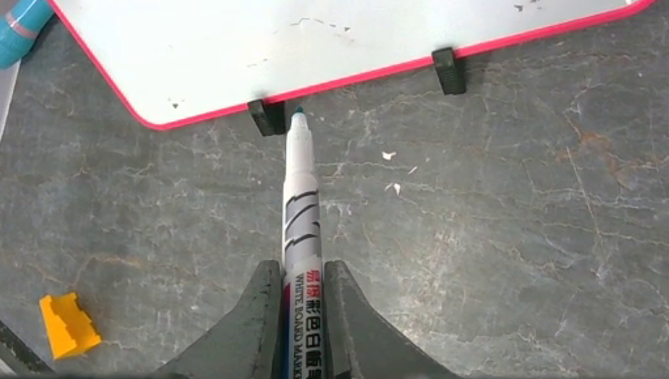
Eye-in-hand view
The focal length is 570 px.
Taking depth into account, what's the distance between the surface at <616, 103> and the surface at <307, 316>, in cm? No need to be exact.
~30 cm

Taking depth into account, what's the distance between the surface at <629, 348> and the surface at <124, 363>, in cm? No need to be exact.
~44 cm

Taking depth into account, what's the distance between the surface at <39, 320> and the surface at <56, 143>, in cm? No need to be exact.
~20 cm

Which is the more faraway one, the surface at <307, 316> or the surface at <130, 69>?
The surface at <130, 69>

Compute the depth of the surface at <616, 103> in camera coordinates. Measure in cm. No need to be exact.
~35 cm

